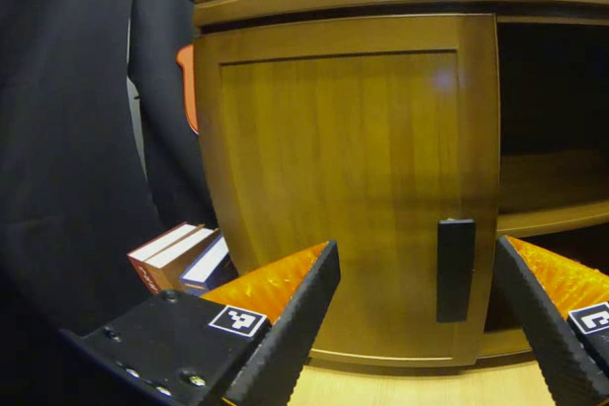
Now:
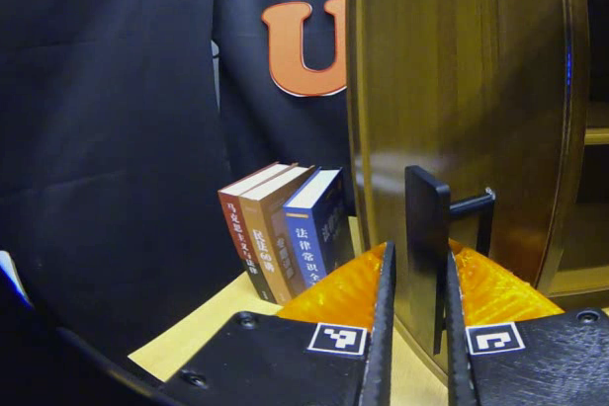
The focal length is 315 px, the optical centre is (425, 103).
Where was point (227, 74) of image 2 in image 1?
[148, 118]
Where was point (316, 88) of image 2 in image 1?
hidden
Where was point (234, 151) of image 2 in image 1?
[161, 197]
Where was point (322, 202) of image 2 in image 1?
[214, 275]
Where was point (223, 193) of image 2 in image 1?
[132, 256]
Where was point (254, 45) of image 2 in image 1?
[170, 89]
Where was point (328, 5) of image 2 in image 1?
hidden
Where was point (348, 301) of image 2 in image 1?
on the gripper
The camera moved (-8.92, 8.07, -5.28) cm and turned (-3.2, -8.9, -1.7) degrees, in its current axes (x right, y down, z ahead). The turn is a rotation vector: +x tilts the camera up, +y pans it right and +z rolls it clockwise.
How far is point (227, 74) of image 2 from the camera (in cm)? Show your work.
Same point in image 1: (148, 118)
Lens distortion: too large to triangulate
Depth ≈ 78.2 cm
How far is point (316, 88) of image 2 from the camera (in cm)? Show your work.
Same point in image 1: hidden, so can't triangulate
Depth ≈ 78.0 cm
